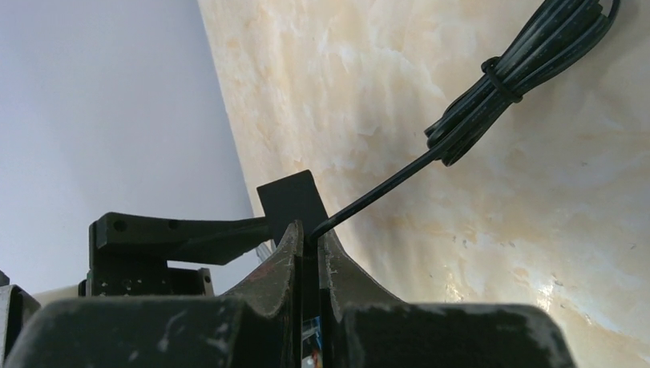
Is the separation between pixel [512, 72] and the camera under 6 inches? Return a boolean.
True
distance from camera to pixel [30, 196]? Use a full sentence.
From the viewpoint of this photo, pixel [30, 196] is 58.2 centimeters away.
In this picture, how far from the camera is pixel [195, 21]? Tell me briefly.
The depth of pixel [195, 21] is 61.0 centimeters.
